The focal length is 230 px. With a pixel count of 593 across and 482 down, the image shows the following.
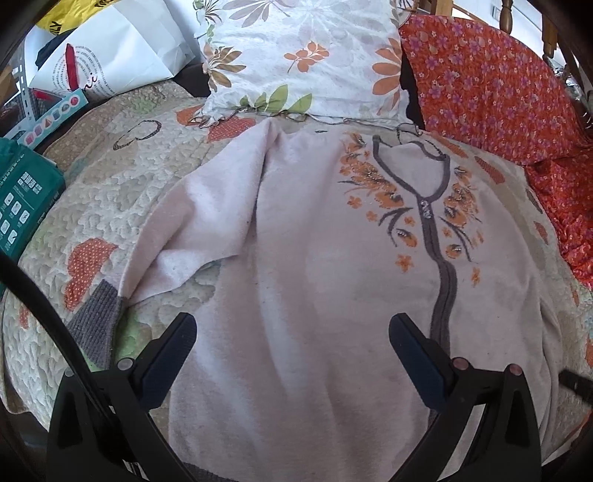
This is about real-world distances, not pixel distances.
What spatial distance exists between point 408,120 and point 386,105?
8.6 centimetres

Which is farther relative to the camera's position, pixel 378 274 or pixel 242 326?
pixel 378 274

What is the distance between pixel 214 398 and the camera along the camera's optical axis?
12.3cm

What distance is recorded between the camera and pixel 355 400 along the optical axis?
0.13 m

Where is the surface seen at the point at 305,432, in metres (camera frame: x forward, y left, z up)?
(0.110, -0.008, -0.118)

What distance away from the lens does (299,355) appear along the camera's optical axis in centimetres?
14.9

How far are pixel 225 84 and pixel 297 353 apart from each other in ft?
1.50

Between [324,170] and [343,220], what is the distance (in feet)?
0.25

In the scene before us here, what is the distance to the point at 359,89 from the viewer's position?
32.5 cm

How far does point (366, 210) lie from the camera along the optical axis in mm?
240

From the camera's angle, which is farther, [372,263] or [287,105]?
[287,105]

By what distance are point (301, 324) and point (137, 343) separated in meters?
0.13

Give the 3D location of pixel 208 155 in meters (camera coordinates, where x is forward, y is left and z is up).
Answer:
(0.295, 0.123, 0.134)

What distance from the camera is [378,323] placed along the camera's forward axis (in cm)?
16.5

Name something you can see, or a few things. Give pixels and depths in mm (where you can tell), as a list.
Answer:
- quilted bedspread (103, 185): 244 mm
- orange flowered cushion (486, 78)
- floral white pillow (307, 55): 299 mm
- green box (25, 200)
- grey cuff (95, 326)
- pale pink sweater (297, 267): 195 mm

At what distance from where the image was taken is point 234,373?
13.1cm

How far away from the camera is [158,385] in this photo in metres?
0.06

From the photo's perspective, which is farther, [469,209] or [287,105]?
[287,105]
